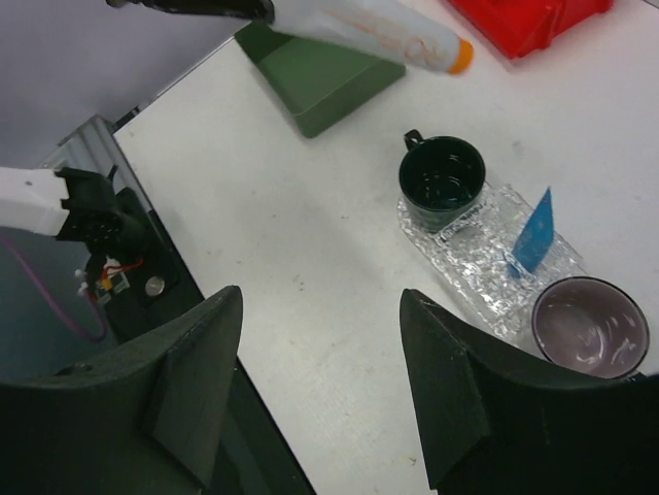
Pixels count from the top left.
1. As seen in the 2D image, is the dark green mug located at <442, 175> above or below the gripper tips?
above
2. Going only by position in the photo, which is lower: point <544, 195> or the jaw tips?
the jaw tips
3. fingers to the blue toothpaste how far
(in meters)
0.262
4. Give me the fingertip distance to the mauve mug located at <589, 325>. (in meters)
0.376
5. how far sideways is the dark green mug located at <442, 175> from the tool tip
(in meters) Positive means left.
-0.144
